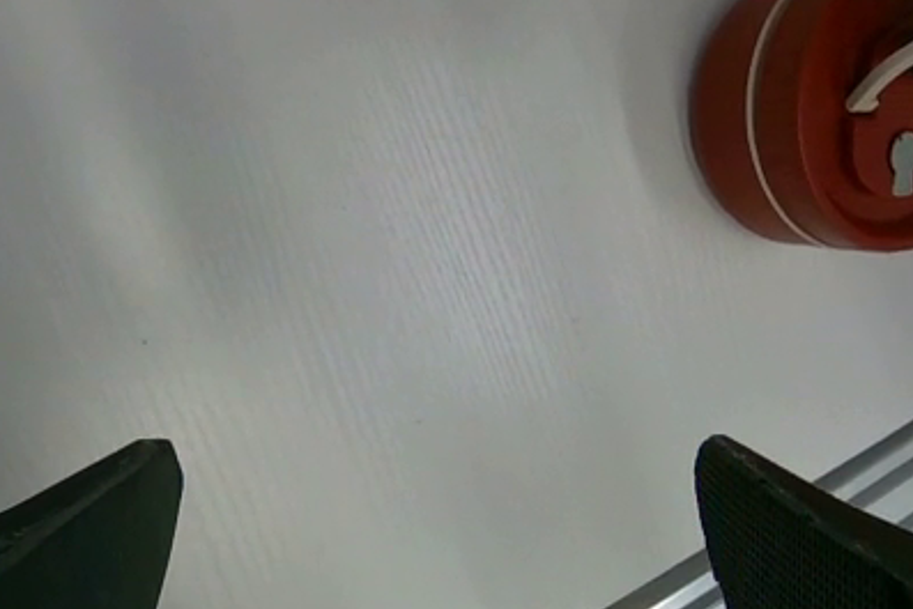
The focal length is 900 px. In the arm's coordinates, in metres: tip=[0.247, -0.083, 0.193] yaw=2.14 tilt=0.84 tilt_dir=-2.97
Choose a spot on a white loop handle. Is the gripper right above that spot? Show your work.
White loop handle: pixel (863, 99)
Where the gripper would land: (235, 347)
Offset right in the image: about 0.219 m
Offset up in the image: about 0.087 m
Image right, in the arm's axes = (cos(yaw), sin(yaw)) = (cos(2.14), sin(2.14)) = (-0.539, 0.842)
Image up, in the arm's axes = (-sin(yaw), cos(yaw)) = (-0.842, -0.539)
Move = offset right * image right + offset up * image up = 0.219 * (-0.539, 0.842) + 0.087 * (-0.842, -0.539) = (-0.191, 0.138) m
Target = tip + move = (0.247, -0.083) + (-0.191, 0.138) = (0.056, 0.055) m
Length of the move = sqrt((-0.191)^2 + 0.138^2) = 0.236 m
Lined up (within 0.02 m)? 0.236 >= 0.02, so no
